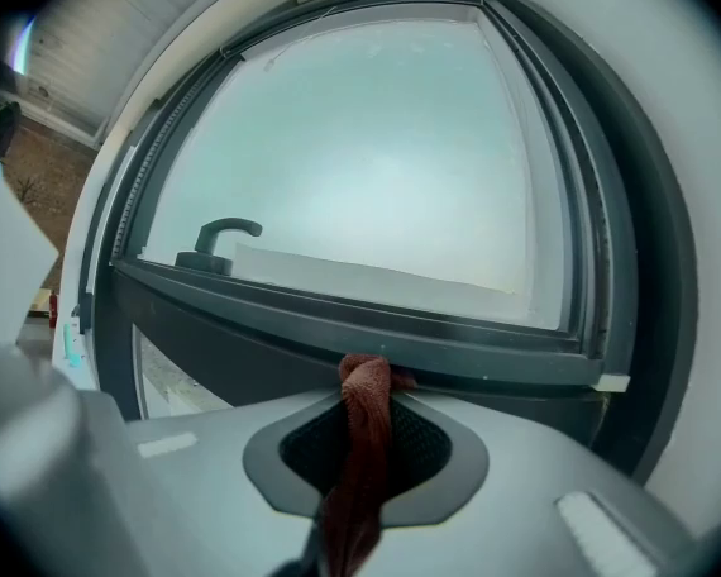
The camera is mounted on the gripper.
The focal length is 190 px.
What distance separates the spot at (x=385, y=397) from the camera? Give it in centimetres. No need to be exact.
I'd estimate 9 centimetres.
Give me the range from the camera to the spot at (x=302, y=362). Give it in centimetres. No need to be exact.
The depth is 12 centimetres.
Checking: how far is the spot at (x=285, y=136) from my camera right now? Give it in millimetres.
That's 240 millimetres.
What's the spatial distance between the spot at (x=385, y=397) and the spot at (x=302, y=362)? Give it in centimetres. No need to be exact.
approx 6 centimetres
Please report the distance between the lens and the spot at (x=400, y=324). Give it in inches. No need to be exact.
Close to 4 inches.
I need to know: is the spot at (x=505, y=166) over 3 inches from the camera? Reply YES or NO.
YES
